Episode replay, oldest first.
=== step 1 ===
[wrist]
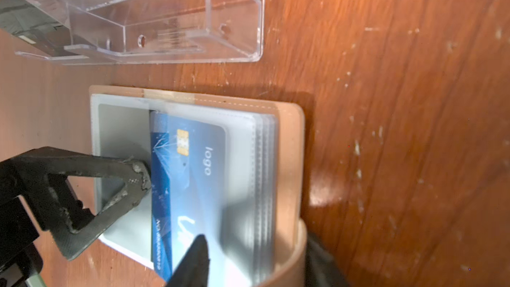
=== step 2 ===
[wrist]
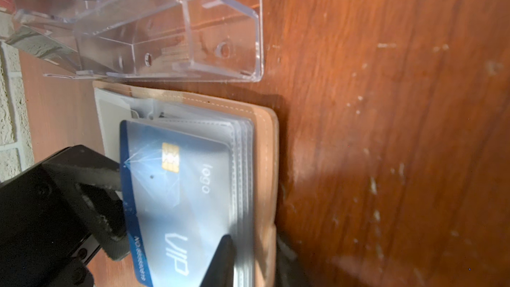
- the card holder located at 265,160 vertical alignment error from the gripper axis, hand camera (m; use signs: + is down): -0.031
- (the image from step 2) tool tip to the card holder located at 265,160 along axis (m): 0.011
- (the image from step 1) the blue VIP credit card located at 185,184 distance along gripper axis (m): 0.025
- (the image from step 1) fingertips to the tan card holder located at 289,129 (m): 0.045
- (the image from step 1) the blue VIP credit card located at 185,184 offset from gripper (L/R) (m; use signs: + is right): -0.031
